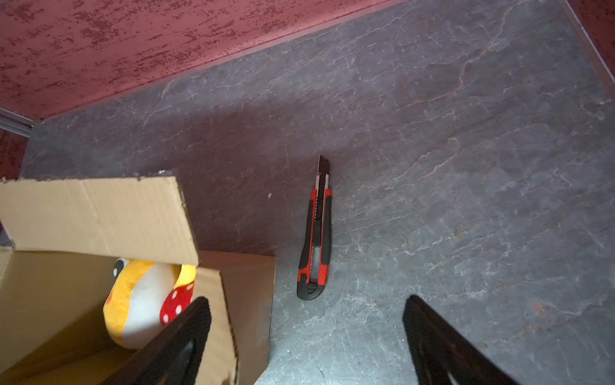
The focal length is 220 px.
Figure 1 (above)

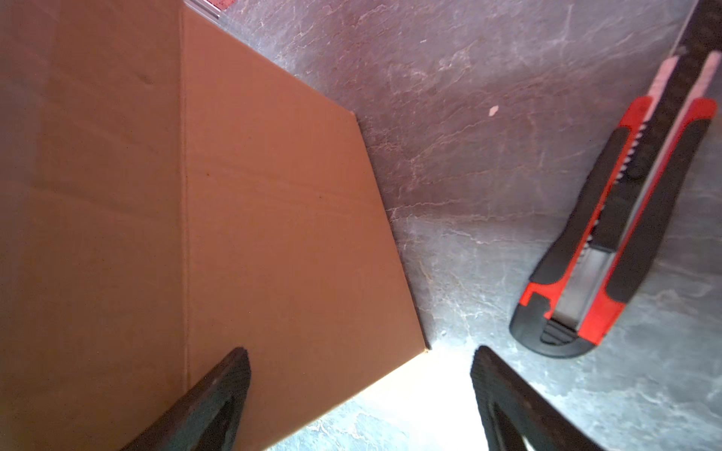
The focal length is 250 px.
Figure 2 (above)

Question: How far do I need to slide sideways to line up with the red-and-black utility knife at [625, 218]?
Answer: right by 137mm

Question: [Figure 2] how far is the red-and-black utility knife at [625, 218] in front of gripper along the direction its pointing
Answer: 51mm

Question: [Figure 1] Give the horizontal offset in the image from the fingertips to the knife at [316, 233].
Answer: right by 20mm

